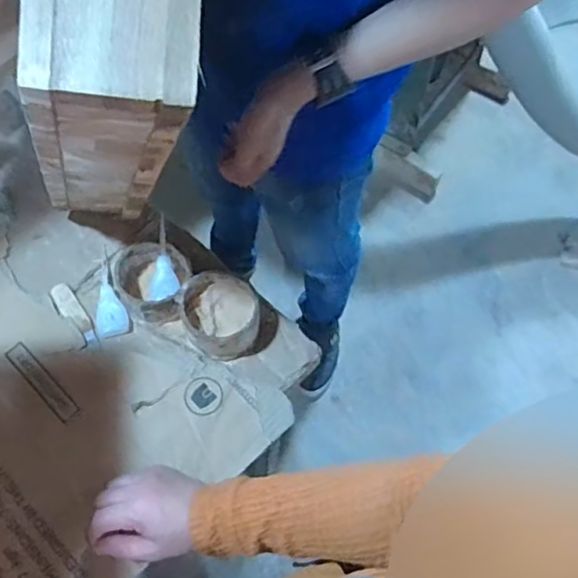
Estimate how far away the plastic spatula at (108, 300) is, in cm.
67.9
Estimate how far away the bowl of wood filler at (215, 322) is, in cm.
63.6
